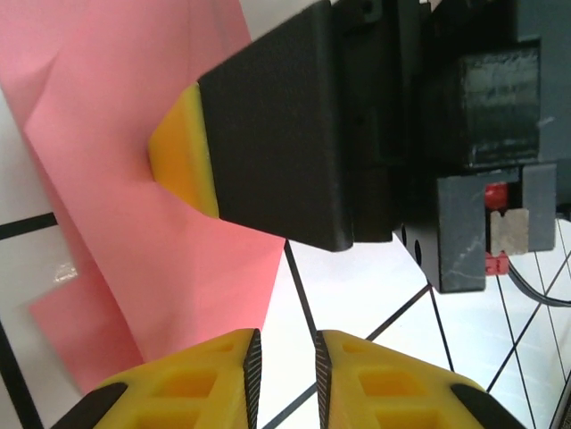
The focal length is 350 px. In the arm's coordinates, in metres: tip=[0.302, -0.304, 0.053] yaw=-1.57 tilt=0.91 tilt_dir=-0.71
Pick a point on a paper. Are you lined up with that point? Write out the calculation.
Paper: at (189, 277)
Spot straight below the gripper: (209, 327)
Gap right in the picture ≈ -0.009 m
Gap up in the picture ≈ 0.018 m
Picture right, in the arm's axes = (cos(yaw), sin(yaw)) = (cos(-1.57), sin(-1.57)) = (0.001, -1.000)
Picture up, in the arm's axes = (-sin(yaw), cos(yaw)) = (1.000, 0.001)
Move = gap right · picture right + gap up · picture up = -0.009 · (0.001, -1.000) + 0.018 · (1.000, 0.001) = (0.018, 0.009) m
Target = tip + move = (0.302, -0.304) + (0.018, 0.009) = (0.320, -0.295) m
Distance to move = √(0.018² + 0.009²) = 0.02012 m
Lined up (within 0.02 m)? 0.02012 ≥ 0.02, so no
